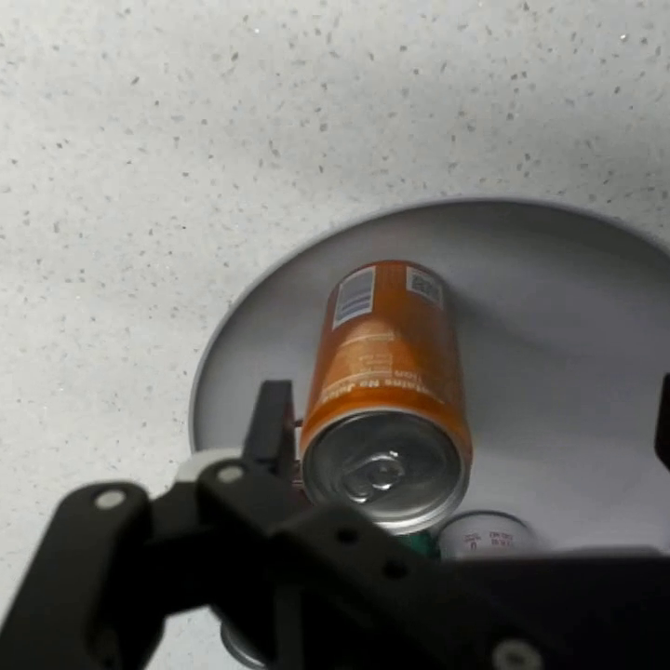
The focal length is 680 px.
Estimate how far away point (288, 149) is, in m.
0.271
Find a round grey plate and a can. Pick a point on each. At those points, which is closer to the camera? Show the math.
Round grey plate: pixel (588, 313), depth: about 29.9 cm
Can: pixel (385, 434), depth: about 21.1 cm
Comparison: 21.1 < 29.9
Answer: can
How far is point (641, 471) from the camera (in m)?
0.347
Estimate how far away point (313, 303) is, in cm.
30.5
